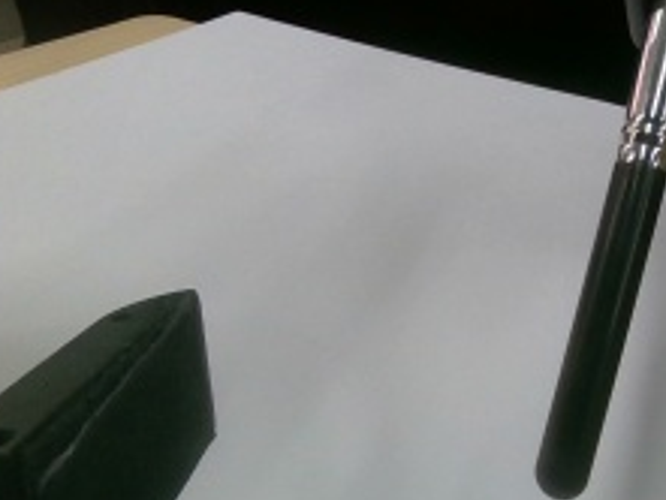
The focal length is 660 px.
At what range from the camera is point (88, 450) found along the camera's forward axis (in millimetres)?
67

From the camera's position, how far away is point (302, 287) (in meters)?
0.301

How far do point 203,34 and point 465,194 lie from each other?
12.10 inches

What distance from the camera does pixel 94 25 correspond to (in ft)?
4.730

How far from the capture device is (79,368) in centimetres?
7.2

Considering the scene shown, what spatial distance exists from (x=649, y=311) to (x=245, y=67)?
1.168 feet

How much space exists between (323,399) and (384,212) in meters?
0.135

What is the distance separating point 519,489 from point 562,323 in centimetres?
9.4

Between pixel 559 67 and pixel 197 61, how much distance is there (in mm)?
670

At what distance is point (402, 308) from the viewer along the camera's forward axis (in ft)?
0.950

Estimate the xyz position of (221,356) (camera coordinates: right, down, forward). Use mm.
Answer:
(-42, 42, 266)

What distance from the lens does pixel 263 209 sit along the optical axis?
356 millimetres

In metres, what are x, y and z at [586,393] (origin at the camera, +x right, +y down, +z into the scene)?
(0.053, 0.030, 0.130)

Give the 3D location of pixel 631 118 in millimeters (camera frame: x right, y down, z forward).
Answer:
(63, -28, 131)

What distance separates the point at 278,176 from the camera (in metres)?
0.384

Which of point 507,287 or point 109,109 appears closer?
point 507,287

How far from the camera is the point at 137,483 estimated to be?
7.4cm

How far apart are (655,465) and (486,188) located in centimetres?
20.0

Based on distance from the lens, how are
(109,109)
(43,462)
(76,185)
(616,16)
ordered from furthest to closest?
(616,16)
(109,109)
(76,185)
(43,462)

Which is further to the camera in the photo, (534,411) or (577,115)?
(577,115)

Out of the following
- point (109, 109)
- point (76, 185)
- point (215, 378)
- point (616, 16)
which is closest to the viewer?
point (215, 378)

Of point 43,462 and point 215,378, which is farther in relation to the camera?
point 215,378

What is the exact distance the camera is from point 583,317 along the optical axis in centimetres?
13.2
